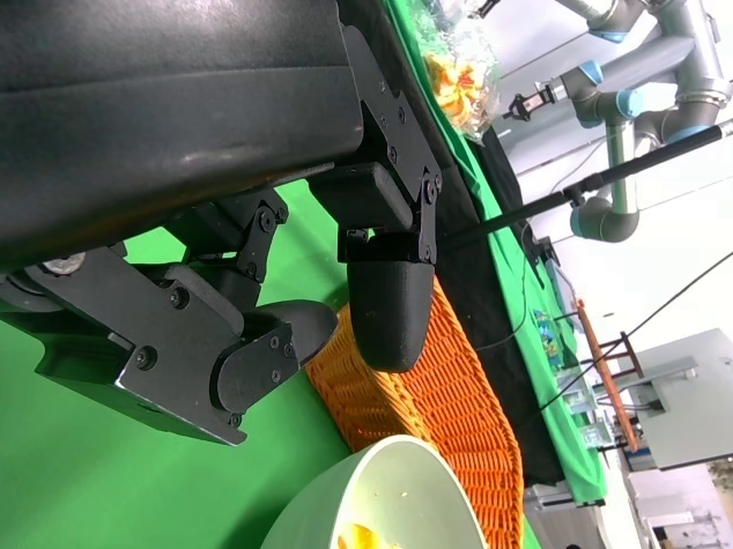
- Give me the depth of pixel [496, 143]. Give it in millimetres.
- approx. 1336 mm
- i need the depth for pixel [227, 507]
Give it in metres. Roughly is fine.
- approx. 0.27 m
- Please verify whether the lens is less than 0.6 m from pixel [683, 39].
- no
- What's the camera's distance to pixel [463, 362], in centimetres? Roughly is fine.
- approx. 49 cm
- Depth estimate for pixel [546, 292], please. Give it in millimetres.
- approx. 1403 mm
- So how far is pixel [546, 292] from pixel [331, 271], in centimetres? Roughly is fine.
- approx. 111 cm
